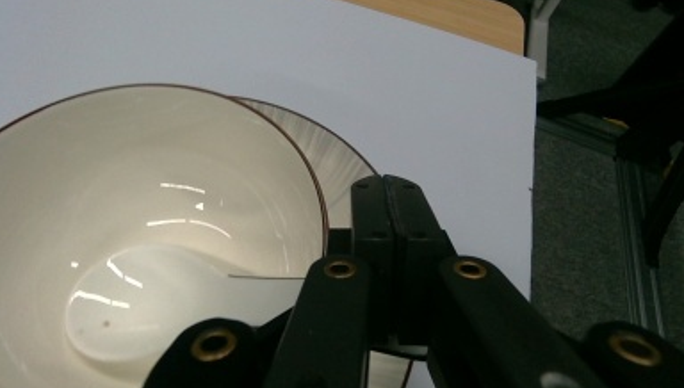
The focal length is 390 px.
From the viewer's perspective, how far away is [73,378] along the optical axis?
0.460 feet

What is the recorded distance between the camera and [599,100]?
3.553 ft

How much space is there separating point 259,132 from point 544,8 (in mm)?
1601

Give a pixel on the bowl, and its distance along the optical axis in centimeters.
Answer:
[105,185], 14.6 centimeters

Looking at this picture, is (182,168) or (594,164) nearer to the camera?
(182,168)

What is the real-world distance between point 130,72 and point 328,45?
12.8 cm

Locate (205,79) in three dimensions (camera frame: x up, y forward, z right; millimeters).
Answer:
(72, 242, -85)

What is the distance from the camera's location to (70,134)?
13.1cm

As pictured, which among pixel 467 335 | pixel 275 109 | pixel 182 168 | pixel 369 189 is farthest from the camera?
pixel 275 109

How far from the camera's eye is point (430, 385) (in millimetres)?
175

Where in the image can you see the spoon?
(132,308)

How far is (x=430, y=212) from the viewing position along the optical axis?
0.094 m

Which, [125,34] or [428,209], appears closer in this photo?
[428,209]

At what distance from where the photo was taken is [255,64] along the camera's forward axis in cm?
25.4

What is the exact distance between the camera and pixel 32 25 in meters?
0.245

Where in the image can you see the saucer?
[337,168]

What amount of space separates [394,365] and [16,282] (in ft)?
0.444

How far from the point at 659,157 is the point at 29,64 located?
4.776 ft

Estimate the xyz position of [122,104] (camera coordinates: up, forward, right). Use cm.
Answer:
(3.1, 13.5, -7.7)

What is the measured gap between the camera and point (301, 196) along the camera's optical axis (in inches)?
5.32
